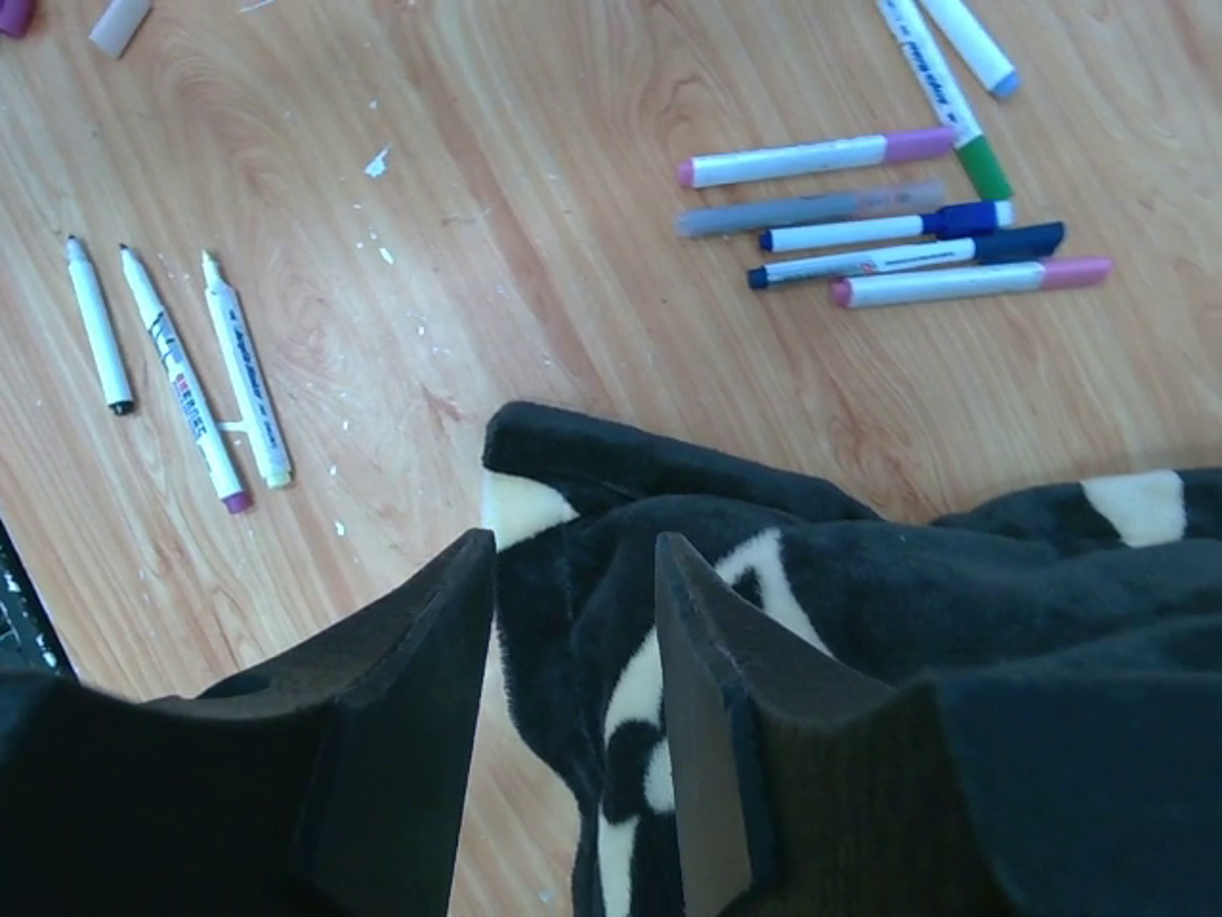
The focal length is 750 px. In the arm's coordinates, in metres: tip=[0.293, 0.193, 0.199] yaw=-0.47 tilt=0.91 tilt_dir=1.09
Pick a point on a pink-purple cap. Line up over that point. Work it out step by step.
Pink-purple cap: at (930, 142)
Where the gripper would land: (582, 516)
Error right in the picture: about 0.154 m
Error up in the picture: about 0.167 m
Picture right, in the arm's axes = (cos(yaw), sin(yaw)) = (cos(-0.47), sin(-0.47)) = (0.892, -0.453)
Picture up, in the arm's axes = (-sin(yaw), cos(yaw)) = (0.453, 0.892)
Move = error right * picture right + error up * picture up = 0.154 * (0.892, -0.453) + 0.167 * (0.453, 0.892) = (0.213, 0.079) m
Goal = tip + move = (0.293, 0.193) + (0.213, 0.079) = (0.506, 0.272) m
Distance to move = sqrt(0.213^2 + 0.079^2) = 0.227 m
Lined up before the move (within 0.02 m)? 0.227 >= 0.02, so no
